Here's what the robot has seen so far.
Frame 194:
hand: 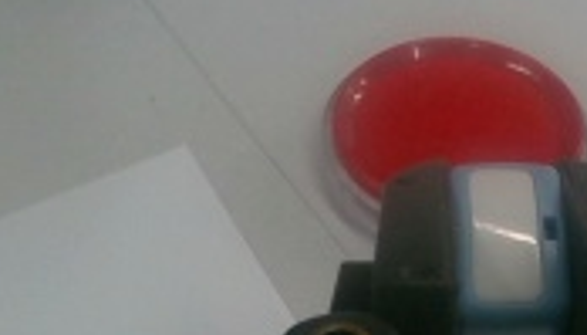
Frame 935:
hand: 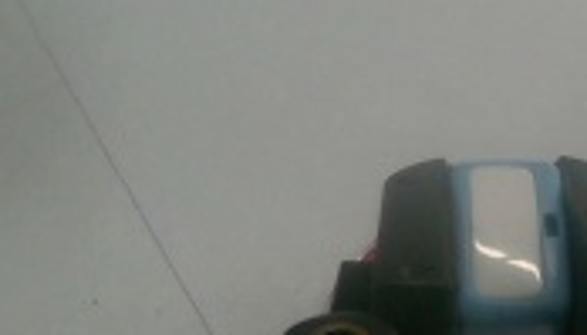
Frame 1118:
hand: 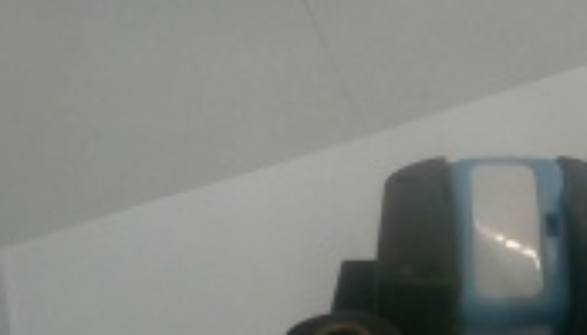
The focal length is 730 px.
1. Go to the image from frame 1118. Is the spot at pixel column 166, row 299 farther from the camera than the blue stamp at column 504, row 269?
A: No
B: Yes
B: Yes
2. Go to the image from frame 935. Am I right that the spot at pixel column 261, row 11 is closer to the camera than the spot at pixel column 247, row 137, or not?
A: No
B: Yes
A: No
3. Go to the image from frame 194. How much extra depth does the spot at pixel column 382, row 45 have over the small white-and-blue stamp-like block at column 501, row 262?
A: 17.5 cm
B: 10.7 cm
A: 17.5 cm
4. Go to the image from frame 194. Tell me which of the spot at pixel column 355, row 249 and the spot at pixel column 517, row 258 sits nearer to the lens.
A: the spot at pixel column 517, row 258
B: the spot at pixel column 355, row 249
A: the spot at pixel column 517, row 258
